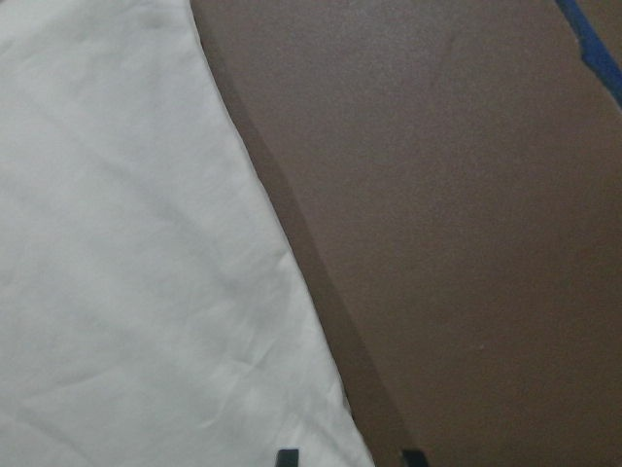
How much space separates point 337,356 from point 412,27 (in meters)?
0.144

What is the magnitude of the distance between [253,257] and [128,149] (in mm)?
87

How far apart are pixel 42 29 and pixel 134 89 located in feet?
0.249

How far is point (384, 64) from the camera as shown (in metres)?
0.196

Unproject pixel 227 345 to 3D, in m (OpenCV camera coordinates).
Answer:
(-0.036, 0.048, 0.190)

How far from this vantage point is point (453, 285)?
0.174 m

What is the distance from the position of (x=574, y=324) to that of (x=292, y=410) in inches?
4.35

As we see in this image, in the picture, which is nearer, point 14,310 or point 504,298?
point 504,298

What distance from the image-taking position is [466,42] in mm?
188

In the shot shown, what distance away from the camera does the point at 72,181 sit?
0.226 meters

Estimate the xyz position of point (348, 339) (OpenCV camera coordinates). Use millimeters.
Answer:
(15, 43, 181)

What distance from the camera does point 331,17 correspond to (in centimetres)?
20.6

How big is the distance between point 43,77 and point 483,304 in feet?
0.812

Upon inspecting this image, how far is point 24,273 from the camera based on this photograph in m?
0.224

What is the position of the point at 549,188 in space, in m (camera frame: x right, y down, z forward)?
(0.090, -0.017, 0.171)

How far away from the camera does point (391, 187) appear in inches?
7.34

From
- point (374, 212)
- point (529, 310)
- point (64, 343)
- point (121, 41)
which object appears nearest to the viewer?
point (529, 310)

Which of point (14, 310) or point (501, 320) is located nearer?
point (501, 320)

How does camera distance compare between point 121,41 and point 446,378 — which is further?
point 121,41

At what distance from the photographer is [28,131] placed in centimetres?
23.8

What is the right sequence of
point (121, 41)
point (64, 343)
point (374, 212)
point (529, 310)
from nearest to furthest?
point (529, 310) < point (374, 212) < point (64, 343) < point (121, 41)

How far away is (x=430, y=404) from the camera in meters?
0.169

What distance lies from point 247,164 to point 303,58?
56 mm
